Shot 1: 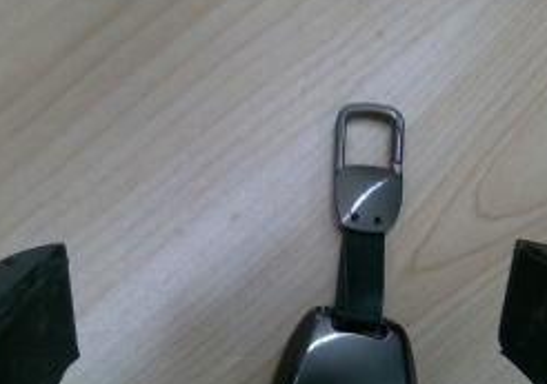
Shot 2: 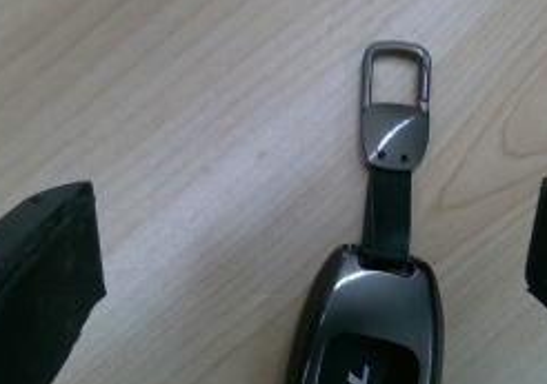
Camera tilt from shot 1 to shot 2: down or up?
down
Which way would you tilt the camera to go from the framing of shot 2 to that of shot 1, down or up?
up
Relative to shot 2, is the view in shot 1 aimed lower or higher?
higher
